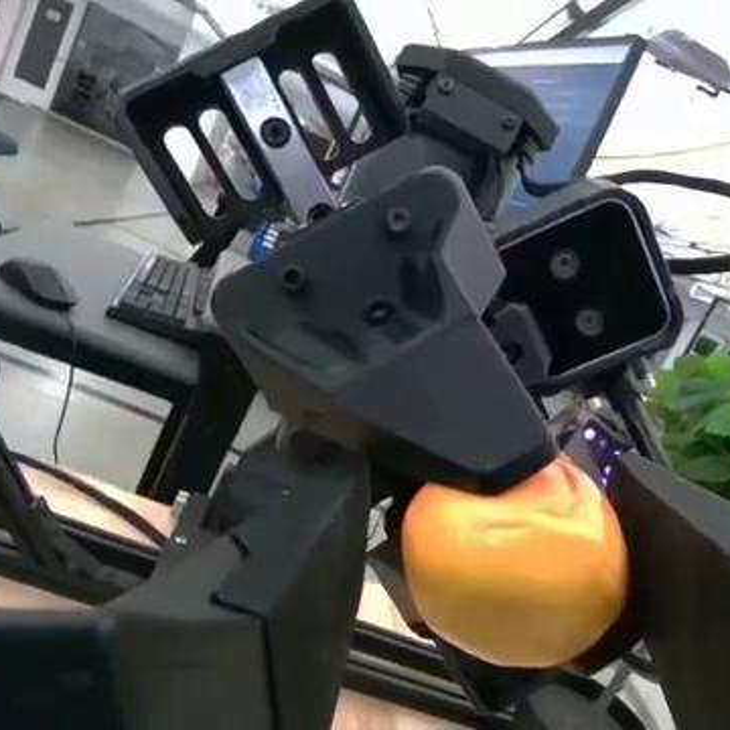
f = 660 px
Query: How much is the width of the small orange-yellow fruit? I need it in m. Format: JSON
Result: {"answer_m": 0.030}
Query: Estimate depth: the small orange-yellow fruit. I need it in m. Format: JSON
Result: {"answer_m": 0.086}
